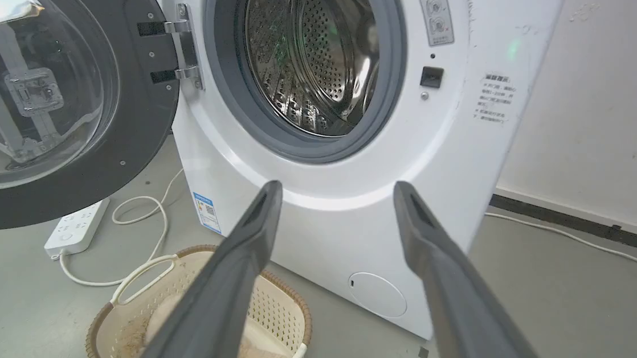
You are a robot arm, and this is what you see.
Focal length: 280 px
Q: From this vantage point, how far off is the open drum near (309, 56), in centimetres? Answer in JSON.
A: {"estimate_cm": 70.8}
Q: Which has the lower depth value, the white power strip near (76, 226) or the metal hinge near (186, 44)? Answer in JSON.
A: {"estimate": "metal hinge"}
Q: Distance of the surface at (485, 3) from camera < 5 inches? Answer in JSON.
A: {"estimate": false}
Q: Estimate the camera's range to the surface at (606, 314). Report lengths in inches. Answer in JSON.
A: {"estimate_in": 21.8}
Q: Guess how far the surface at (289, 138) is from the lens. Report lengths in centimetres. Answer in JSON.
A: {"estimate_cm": 51.1}
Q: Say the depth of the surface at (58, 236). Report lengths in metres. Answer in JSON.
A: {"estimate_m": 0.746}
